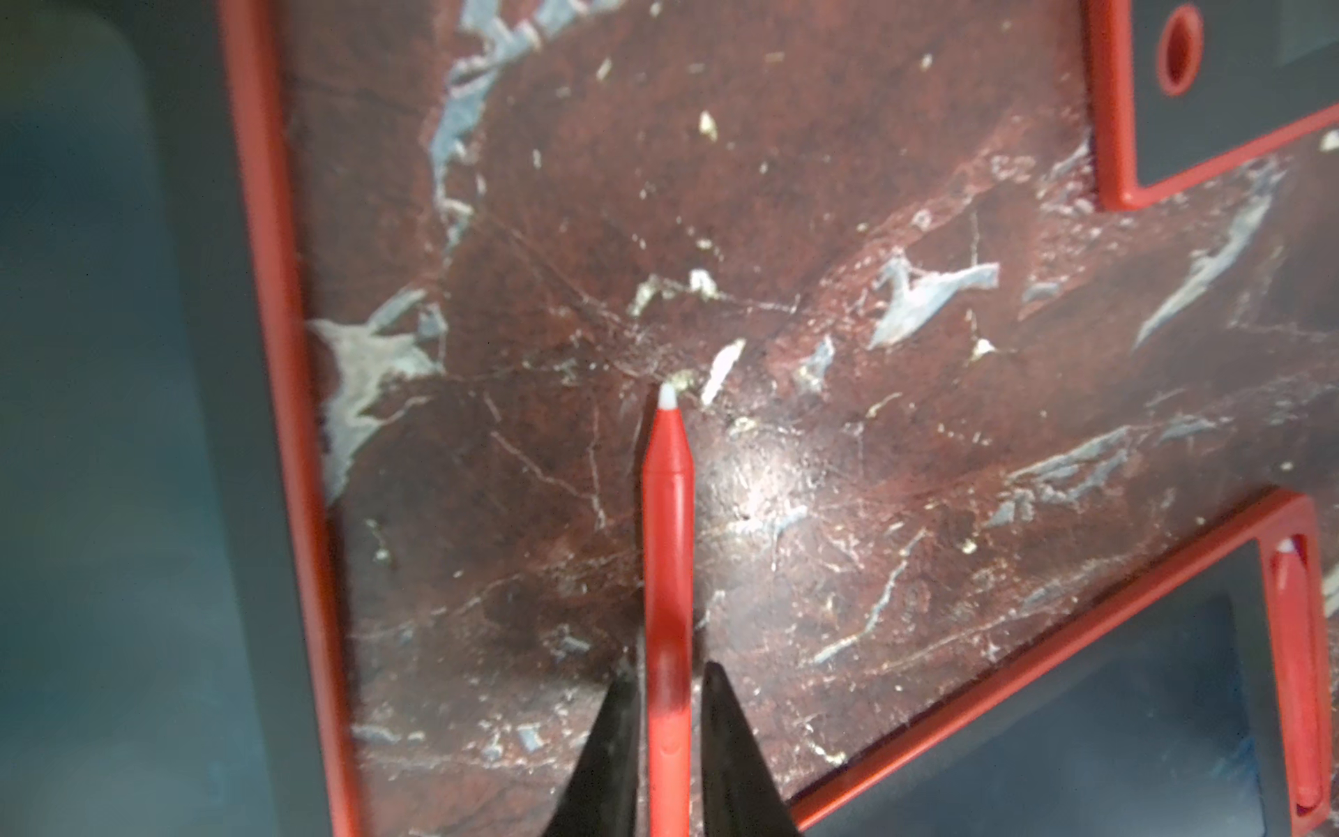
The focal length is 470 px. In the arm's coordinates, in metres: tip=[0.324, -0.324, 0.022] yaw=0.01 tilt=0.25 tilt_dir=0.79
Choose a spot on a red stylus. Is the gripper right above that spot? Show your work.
Red stylus: pixel (667, 472)
Where the gripper would land: (668, 681)
Error right in the picture ≈ 0.000 m
Error up in the picture ≈ 0.044 m
Picture right, in the arm's axes = (cos(yaw), sin(yaw)) = (cos(0.01), sin(0.01)) = (1.000, 0.010)
Picture up, in the arm's axes = (-sin(yaw), cos(yaw)) = (-0.010, 1.000)
Move = error right · picture right + error up · picture up = 0.000 · (1.000, 0.010) + 0.044 · (-0.010, 1.000) = (0.000, 0.044) m
Goal = tip + move = (0.324, -0.324) + (0.000, 0.044) = (0.324, -0.280) m
Length of the move = √(0.000² + 0.044²) = 0.044 m
Lined up (within 0.02 m)? 0.044 ≥ 0.02, so no
